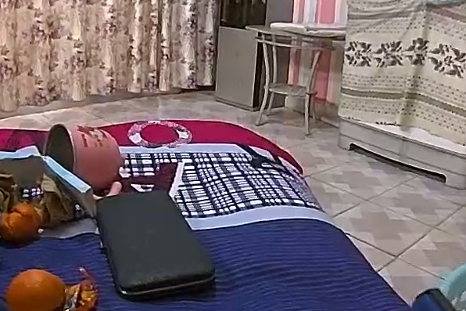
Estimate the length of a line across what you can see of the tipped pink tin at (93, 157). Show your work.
Physical size ~ 9.5 cm
Endpoints: (53, 126), (120, 178)
Size in pixels = sqrt((120 - 53)**2 + (178 - 126)**2) = 85 px
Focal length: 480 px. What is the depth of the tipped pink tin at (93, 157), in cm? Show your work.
Distance = focal length * physical size / size in pixels = 480 * 9.5 / 85 = 53.6 cm
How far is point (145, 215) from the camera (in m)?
0.45
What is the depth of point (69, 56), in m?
2.73
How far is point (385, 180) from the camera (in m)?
1.99
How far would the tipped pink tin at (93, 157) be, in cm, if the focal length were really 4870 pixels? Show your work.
Distance = focal length * physical size / size in pixels = 4870 * 9.5 / 85 = 544.3 cm
